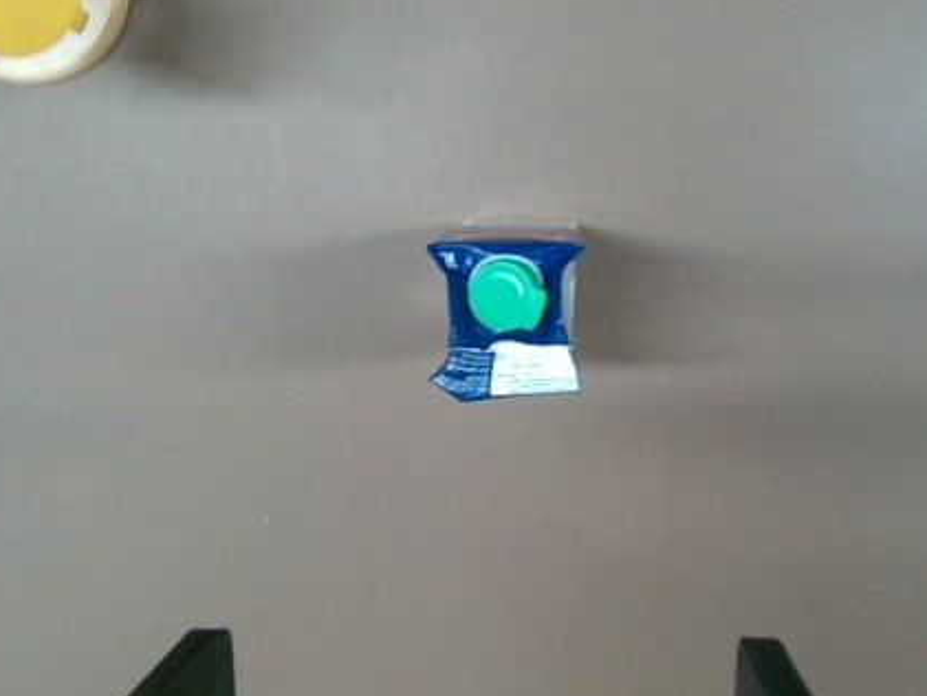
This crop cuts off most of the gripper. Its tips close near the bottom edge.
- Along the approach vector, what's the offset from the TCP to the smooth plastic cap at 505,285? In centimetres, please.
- 21.5 centimeters
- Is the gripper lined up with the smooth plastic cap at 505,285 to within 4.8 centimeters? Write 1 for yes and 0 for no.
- 0
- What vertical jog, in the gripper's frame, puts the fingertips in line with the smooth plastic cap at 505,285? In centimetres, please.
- up 7.7 centimeters
